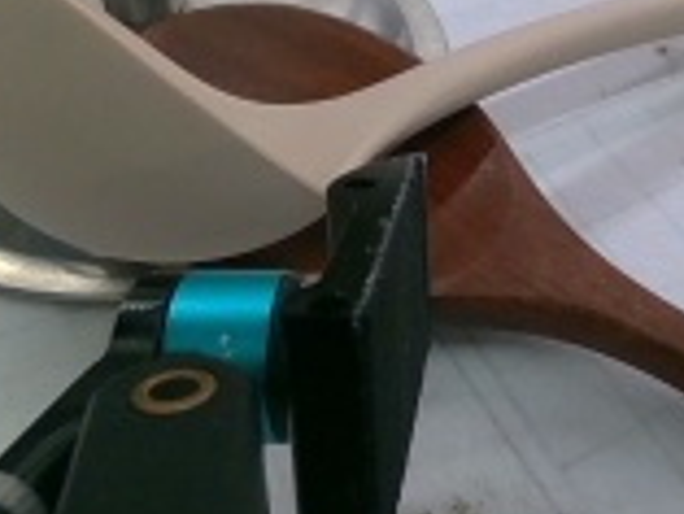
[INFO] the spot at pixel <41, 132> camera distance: 17.0cm
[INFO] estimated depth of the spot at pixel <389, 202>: 9.7cm
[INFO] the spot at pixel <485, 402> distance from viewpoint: 18.9cm
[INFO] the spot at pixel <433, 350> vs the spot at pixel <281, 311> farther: The spot at pixel <433, 350>
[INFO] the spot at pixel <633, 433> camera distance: 18.3cm
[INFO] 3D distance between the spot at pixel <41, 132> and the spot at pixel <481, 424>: 9.6cm
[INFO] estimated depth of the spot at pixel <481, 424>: 18.6cm
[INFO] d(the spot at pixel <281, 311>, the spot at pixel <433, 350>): 11.7cm
